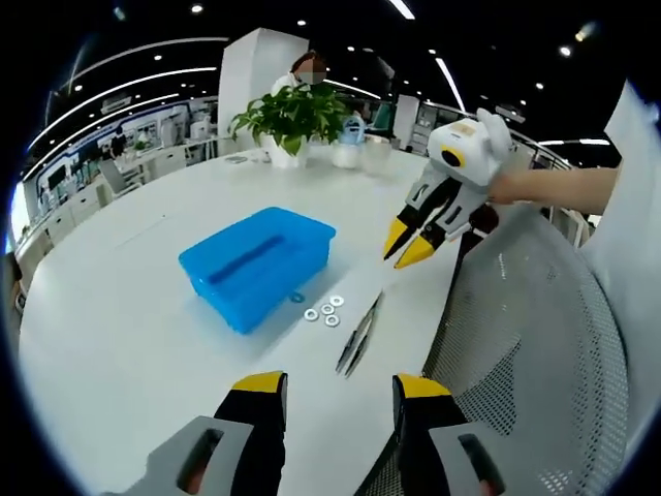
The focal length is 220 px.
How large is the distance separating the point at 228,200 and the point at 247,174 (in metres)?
0.243

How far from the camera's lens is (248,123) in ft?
1.778

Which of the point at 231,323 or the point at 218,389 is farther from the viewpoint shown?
the point at 231,323

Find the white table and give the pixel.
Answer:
(124, 311)

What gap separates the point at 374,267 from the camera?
0.314 m

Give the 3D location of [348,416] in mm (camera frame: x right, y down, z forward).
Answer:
(5, 124, 154)

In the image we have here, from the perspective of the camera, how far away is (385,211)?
18.74 inches

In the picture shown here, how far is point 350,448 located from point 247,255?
0.895ft

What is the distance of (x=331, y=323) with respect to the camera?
0.750ft

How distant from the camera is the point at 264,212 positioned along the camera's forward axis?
30.2 cm

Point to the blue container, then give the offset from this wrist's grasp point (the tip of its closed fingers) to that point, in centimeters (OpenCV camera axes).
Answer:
[258,264], offset (-12.1, -6.6, 17.2)

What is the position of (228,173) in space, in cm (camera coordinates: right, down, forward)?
(-40.8, -34.5, 64.9)

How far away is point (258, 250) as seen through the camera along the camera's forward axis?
1.014 feet

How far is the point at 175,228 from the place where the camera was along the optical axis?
34.6 centimetres

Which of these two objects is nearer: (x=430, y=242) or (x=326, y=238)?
(x=430, y=242)

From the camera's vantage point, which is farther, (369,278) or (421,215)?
(369,278)

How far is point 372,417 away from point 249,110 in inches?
34.24

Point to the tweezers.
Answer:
(358, 332)

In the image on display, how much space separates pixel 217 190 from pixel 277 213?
0.347 m

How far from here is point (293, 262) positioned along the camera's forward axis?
22.6 cm
